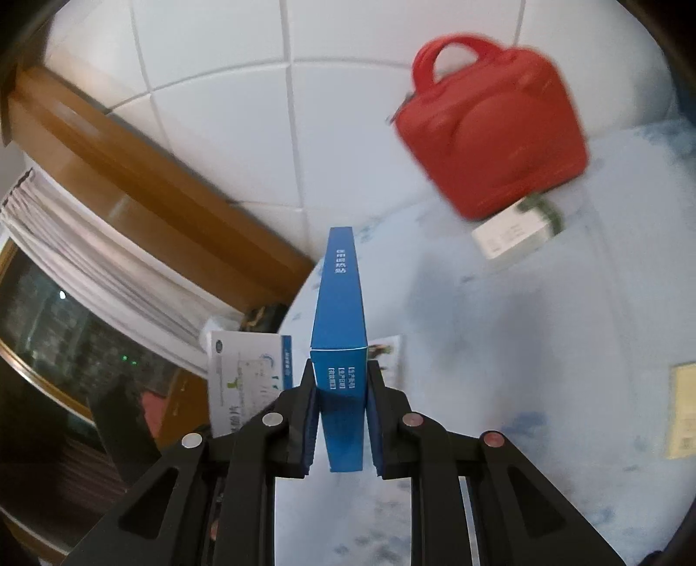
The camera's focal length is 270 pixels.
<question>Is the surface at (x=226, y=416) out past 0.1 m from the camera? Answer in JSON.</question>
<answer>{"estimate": true}</answer>
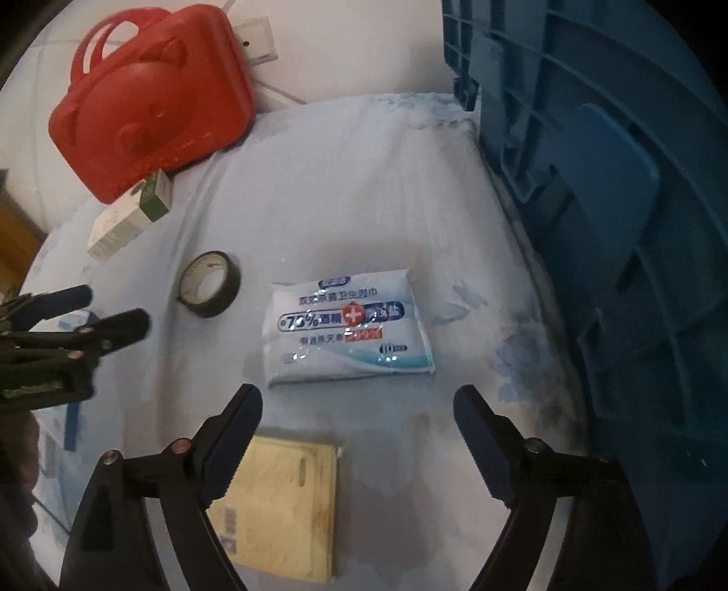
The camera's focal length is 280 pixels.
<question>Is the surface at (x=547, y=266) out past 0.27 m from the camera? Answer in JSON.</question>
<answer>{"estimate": false}</answer>
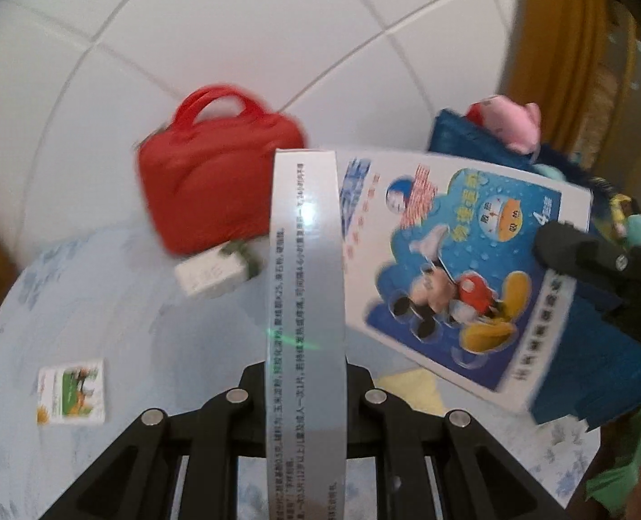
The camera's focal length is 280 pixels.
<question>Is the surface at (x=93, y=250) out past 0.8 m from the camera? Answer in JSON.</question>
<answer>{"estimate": false}</answer>
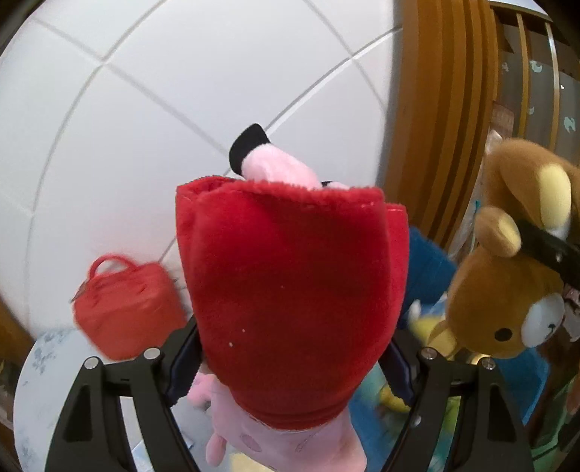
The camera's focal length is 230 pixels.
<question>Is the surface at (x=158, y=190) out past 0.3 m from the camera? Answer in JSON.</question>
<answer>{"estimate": true}</answer>
